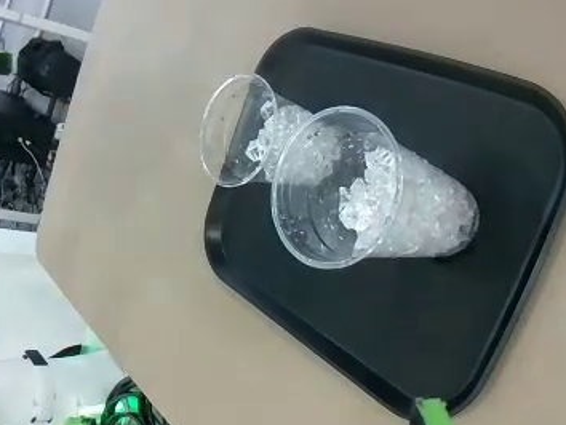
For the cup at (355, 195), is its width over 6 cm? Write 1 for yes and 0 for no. 1
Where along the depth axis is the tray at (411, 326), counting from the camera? Approximately 42 cm.
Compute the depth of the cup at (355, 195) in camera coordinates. It's about 36 cm away.
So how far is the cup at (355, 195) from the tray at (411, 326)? About 13 cm apart.
